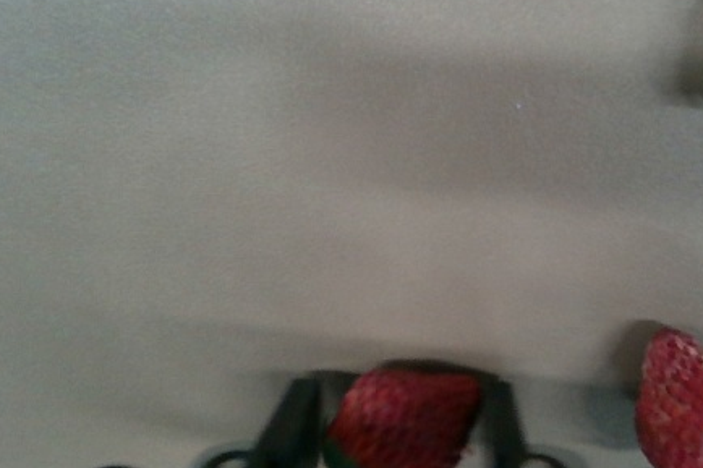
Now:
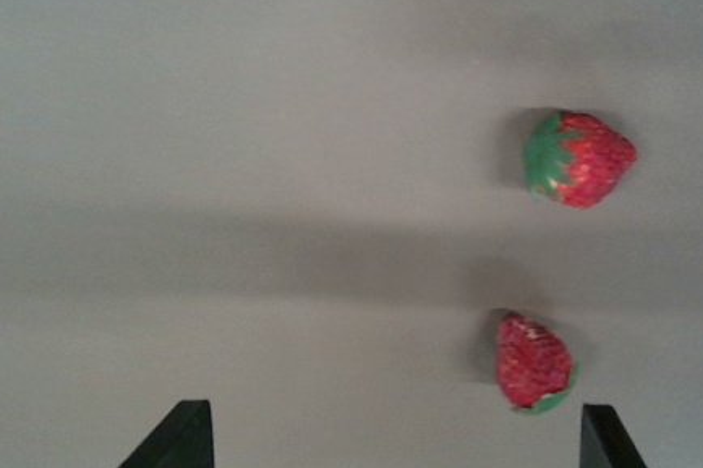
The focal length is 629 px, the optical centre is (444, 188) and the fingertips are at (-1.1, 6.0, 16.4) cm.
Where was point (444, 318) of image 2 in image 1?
[554, 329]
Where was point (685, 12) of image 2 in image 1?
out of view
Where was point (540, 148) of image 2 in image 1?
out of view
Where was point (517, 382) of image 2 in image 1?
[690, 445]
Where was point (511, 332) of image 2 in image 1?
[673, 357]
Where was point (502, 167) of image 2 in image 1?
[687, 68]
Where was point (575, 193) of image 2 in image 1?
out of view
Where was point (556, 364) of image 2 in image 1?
out of view
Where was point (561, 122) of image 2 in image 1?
out of view
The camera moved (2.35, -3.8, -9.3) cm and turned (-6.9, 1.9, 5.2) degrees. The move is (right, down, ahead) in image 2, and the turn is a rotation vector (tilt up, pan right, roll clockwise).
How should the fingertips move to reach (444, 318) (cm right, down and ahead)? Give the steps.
Same point in image 1: (554, 329)
Lens distortion: small
Corrected for the turn = (554, 329) rotated by (6.9, -1.9, -5.2) degrees = (539, 241)
Disparity in x = 539 - 444 = 95 px
Pixels from centre = 539 - 444 = 95 px
Depth = (focal length * move right - pixels from centre * move ahead) / disparity = (629 * 2.35 - 95 * (-9.3)) / 95 = (1478.15 - (-883.5)) / 95 = 2361.65 / 95 = 24.9 cm
Right of the camera = (x - centre x) * depth / focal length = (444 - 444) * 24.9 / 629 = 0.0 cm
Down from the camera = (y - centre y) * depth / focal length = (318 - 188) * 24.9 / 629 = 5.1 cm
From the fingertips = (right, down, depth) - fingertips = (0.0, 5.1, 24.9) - (-1.1, 6.0, 16.4) = (1.1, -0.9, 8.5) cm
Between the fingers? no
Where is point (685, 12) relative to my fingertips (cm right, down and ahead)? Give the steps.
Same point in image 1: out of view, so can't triangulate
Depth by eye ≈ 19.9 cm
Right of the camera = (x - centre x) * depth / focal length = (685 - 444) * 19.9 / 629 = 7.6 cm
Down from the camera = (y - centre y) * depth / focal length = (12 - 188) * 19.9 / 629 = -5.6 cm
From the fingertips = (right, down, depth) - fingertips = (7.6, -5.6, 19.9) - (-1.1, 6.0, 16.4) = (8.7, -11.6, 3.5) cm
Between the fingers? no
